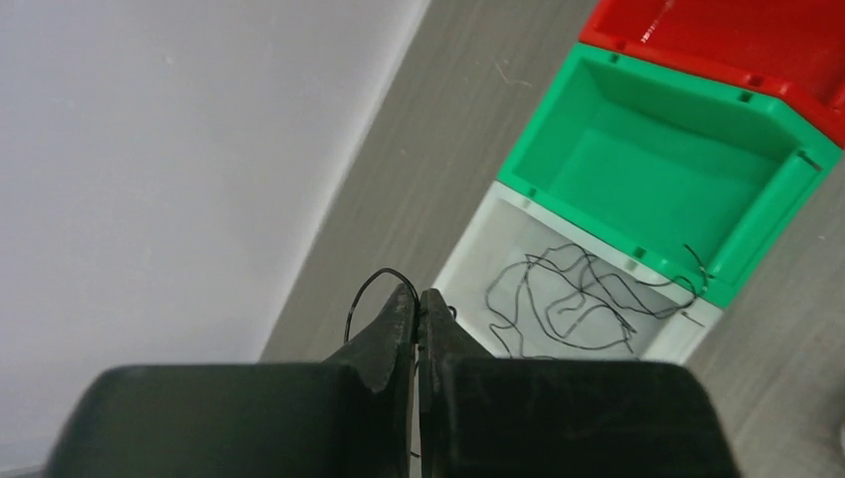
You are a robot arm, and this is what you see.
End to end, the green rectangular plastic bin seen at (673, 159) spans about 18.2cm.
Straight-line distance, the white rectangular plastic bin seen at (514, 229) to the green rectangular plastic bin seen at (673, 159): 14.0cm.
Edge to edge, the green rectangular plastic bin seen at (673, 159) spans 12.0cm.
